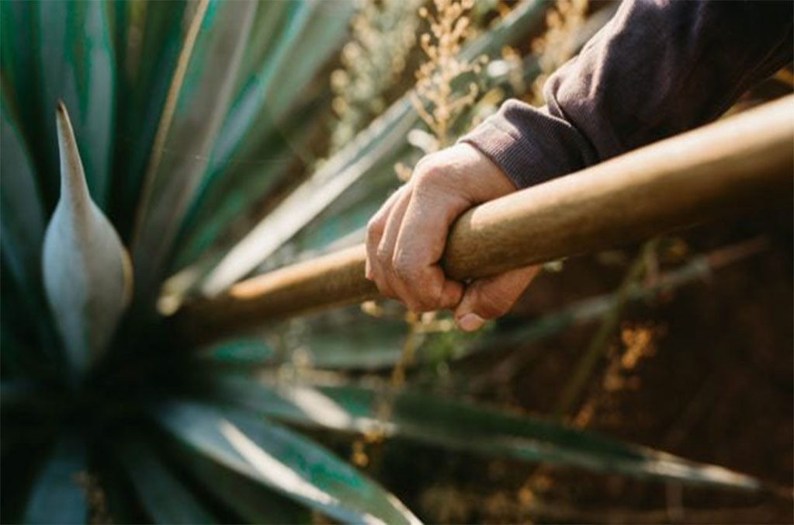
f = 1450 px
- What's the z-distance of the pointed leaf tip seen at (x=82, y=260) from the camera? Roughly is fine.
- 4 ft
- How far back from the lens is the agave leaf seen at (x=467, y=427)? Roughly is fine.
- 5 ft
